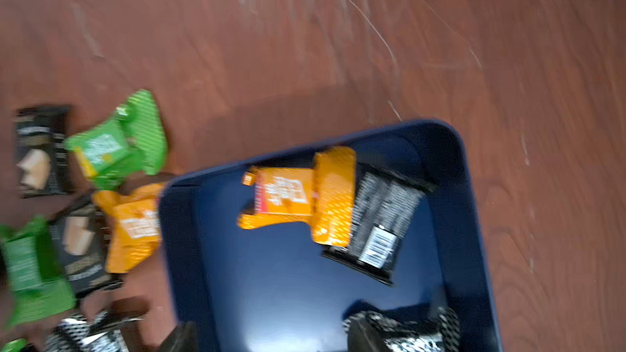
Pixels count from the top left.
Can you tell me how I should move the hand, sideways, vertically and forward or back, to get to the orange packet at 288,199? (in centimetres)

Right 0.7 centimeters, up 0.5 centimeters, forward 9.9 centimeters.

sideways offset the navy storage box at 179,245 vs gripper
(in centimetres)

Left 7.3 centimeters.

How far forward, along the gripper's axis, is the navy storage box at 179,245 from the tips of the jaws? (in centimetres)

Roughly 9.0 centimeters.

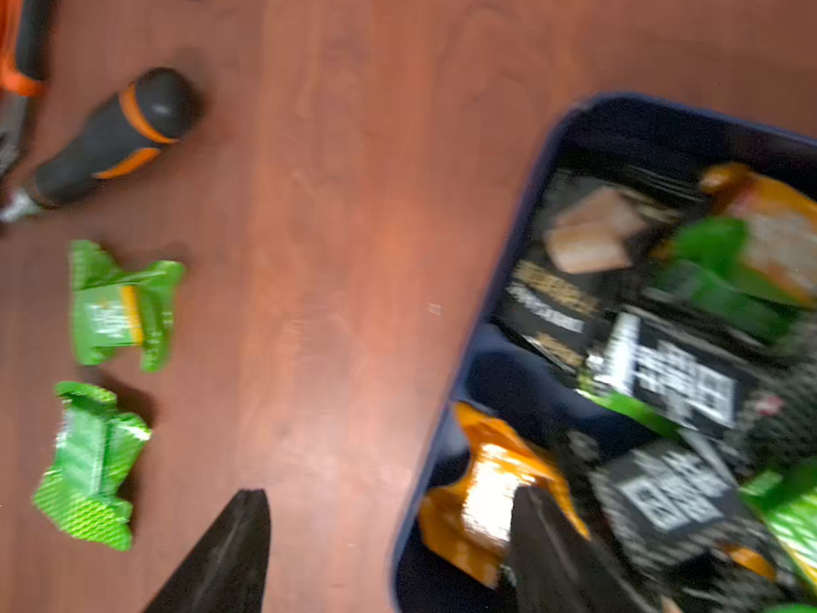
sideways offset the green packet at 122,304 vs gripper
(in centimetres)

Left 14.5 centimeters.

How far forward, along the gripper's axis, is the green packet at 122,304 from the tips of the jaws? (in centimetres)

Roughly 14.4 centimeters.

